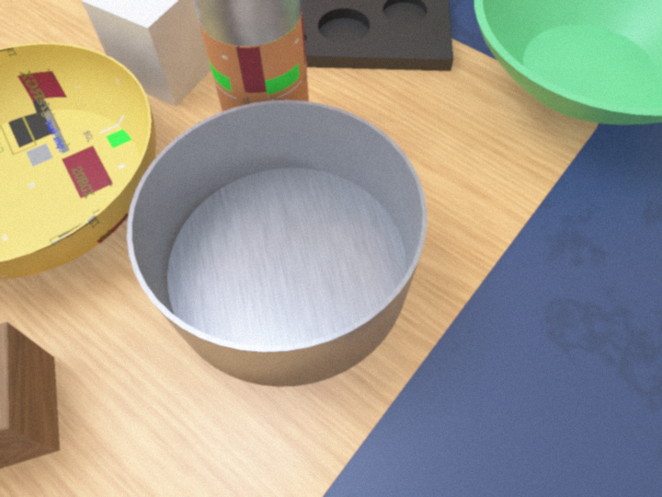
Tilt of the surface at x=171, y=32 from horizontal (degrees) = 90
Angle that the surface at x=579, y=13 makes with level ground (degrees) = 44
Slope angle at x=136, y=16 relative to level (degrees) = 1
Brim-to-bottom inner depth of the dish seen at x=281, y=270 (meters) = 0.046
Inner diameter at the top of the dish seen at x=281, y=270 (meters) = 0.119
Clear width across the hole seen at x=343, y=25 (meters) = 0.033
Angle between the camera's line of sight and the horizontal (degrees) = 60
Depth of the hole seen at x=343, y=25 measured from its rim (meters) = 0.008
